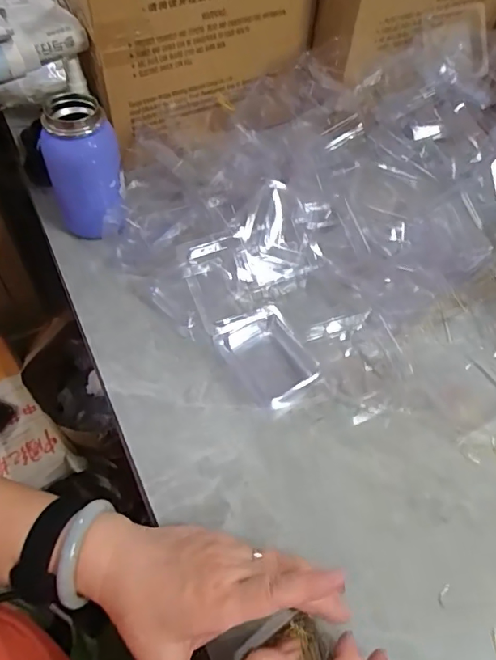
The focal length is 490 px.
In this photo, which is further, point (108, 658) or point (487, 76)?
point (487, 76)

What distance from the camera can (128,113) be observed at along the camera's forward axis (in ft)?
1.821

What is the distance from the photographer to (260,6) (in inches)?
21.26

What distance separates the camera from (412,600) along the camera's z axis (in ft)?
1.192

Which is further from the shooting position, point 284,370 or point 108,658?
point 108,658

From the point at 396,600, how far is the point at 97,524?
21.8 cm

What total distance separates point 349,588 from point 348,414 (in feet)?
0.439

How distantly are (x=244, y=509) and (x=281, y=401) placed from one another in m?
0.098

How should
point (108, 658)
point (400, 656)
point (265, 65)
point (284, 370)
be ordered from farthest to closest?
1. point (265, 65)
2. point (108, 658)
3. point (284, 370)
4. point (400, 656)

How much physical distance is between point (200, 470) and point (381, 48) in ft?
1.832

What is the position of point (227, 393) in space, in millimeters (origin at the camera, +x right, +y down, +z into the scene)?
(-19, 57, 446)

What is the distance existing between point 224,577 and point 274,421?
5.70 inches

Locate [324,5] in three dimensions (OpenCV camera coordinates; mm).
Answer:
(92, -393, 559)

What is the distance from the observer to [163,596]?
0.317 meters

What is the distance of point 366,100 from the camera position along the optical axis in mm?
582

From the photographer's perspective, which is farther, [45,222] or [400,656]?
[45,222]

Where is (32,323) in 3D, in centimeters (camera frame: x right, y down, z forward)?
(-37.6, -1.2, 84.2)

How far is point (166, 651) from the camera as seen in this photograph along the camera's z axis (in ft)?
1.013

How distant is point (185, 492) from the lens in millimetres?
396

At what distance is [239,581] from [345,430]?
163 millimetres

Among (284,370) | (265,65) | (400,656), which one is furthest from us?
(265,65)

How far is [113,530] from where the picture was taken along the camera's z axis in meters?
0.350

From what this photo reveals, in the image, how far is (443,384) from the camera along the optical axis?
464 mm
